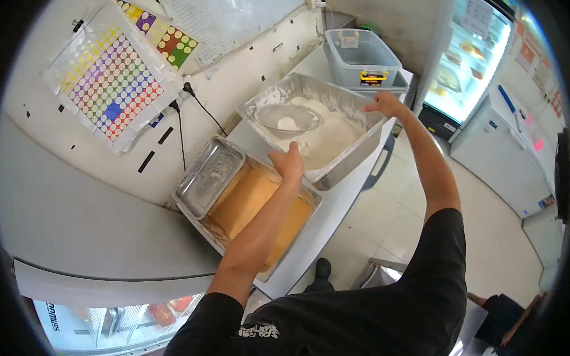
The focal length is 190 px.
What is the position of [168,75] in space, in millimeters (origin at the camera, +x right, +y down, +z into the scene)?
(-370, -327, 450)

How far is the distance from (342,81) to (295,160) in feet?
1.568

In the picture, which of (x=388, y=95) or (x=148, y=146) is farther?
(x=148, y=146)

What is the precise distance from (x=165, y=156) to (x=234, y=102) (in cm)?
44.4

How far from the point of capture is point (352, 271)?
1.306m

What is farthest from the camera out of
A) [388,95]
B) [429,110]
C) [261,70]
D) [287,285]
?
[429,110]

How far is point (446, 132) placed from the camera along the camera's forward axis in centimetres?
131.9

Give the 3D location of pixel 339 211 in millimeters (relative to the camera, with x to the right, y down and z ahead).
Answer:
(203, 125, 674)

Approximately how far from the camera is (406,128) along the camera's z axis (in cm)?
36.1

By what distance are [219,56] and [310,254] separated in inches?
35.34

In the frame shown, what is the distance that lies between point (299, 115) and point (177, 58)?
53.2cm

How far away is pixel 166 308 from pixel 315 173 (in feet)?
2.994

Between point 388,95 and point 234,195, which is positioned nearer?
point 388,95

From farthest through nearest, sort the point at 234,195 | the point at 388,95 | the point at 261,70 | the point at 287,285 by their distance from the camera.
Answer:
1. the point at 261,70
2. the point at 234,195
3. the point at 287,285
4. the point at 388,95

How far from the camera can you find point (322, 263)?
4.398 ft

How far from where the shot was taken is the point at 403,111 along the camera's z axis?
0.371m

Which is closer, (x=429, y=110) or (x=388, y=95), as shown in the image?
(x=388, y=95)

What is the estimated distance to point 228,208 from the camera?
2.396ft

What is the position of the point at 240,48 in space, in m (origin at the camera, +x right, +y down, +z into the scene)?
(-0.210, -0.613, 0.721)

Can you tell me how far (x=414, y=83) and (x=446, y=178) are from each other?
202.0cm

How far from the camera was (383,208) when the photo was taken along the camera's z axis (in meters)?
1.426

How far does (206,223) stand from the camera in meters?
0.651

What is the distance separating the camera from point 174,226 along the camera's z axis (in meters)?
0.751
